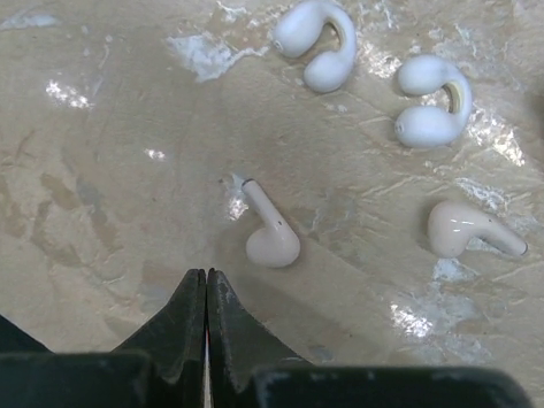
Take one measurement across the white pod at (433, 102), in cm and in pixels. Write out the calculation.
Physical size ≈ 2.6 cm
Edges: (432, 146), (436, 56)
Size in the image = sqrt((436 - 432)^2 + (146 - 56)^2) = 90 px
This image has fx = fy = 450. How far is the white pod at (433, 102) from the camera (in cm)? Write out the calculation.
Distance from the camera = focal length * physical size / size in the image = 450 * 2.6 / 90 = 13.0 cm
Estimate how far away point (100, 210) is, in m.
0.179
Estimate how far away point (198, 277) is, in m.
0.133
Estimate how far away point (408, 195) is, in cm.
15.1
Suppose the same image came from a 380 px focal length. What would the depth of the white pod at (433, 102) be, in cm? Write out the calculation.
Distance from the camera = focal length * physical size / size in the image = 380 * 2.6 / 90 = 11.0 cm
